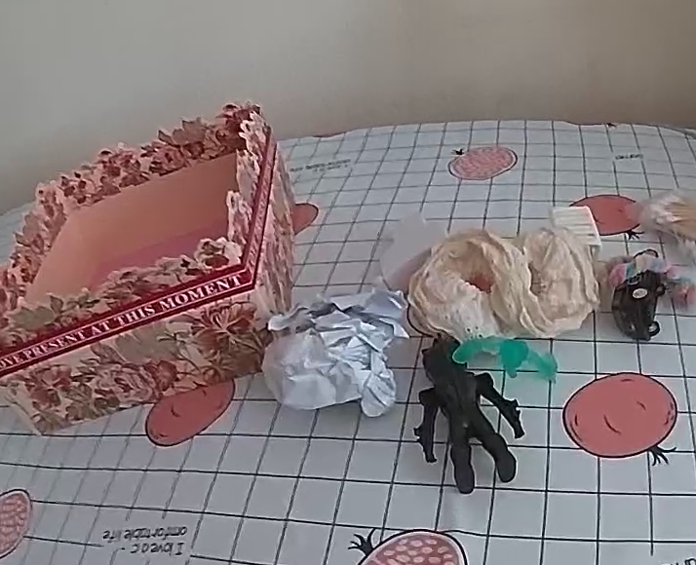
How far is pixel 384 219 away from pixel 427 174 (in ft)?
0.275

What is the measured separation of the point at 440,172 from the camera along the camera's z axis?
0.595 metres

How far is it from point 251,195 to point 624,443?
0.310m

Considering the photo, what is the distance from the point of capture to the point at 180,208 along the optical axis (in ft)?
1.971

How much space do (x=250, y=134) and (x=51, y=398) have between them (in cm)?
26.0

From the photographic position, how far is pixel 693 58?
1.933 feet

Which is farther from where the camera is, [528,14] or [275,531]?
[528,14]

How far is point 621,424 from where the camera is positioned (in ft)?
1.049

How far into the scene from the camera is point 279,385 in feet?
1.195

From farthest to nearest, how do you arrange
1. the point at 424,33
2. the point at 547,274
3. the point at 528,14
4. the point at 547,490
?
the point at 424,33, the point at 528,14, the point at 547,274, the point at 547,490

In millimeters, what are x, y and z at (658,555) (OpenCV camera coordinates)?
(157, 134, 251)

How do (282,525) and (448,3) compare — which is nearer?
(282,525)

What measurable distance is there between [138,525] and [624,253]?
1.336 feet

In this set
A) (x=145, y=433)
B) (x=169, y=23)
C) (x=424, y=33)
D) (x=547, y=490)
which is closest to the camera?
(x=547, y=490)

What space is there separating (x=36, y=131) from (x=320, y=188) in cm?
59.0

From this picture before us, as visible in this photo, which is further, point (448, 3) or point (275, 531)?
point (448, 3)

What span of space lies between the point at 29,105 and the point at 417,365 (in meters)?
0.830

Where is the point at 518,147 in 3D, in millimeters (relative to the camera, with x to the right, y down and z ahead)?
(169, -148, 606)

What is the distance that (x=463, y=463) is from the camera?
31.3 cm

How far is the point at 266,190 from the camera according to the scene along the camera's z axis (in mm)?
487

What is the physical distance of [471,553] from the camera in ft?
0.923

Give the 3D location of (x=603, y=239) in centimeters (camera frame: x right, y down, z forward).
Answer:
(20.3, -4.3, 45.9)

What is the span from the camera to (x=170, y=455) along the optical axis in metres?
0.394
